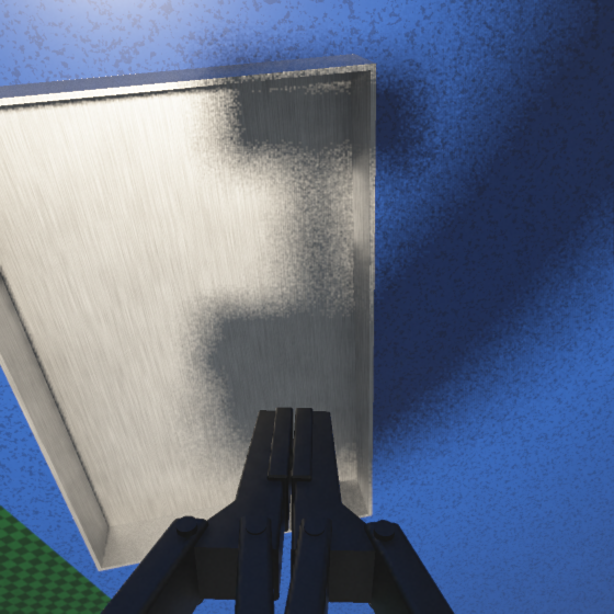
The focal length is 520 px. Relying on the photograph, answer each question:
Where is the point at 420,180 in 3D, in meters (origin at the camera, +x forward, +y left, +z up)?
(0.257, -0.056, 0.062)

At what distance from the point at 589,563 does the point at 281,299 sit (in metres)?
0.426

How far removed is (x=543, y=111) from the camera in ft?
0.819

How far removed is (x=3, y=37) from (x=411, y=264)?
0.206 metres

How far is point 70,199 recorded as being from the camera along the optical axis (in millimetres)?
228

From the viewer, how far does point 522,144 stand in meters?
0.256

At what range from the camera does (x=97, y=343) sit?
267mm

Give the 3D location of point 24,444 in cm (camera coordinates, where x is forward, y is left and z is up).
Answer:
(29.6, 16.0, -7.8)

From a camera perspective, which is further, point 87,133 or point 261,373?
point 261,373

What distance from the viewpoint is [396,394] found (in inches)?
12.95

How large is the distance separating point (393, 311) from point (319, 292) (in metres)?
0.047

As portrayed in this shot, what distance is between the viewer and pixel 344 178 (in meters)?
0.246

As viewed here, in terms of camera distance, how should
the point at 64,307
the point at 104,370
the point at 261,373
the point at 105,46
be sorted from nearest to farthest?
the point at 105,46 < the point at 64,307 < the point at 104,370 < the point at 261,373

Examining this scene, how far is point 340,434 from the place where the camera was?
1.096 ft

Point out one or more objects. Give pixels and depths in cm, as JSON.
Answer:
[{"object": "tray", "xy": [186, 281], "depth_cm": 25.8}]

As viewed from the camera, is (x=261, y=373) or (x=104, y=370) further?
(x=261, y=373)

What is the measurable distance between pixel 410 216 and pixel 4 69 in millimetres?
187

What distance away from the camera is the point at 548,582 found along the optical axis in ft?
1.619
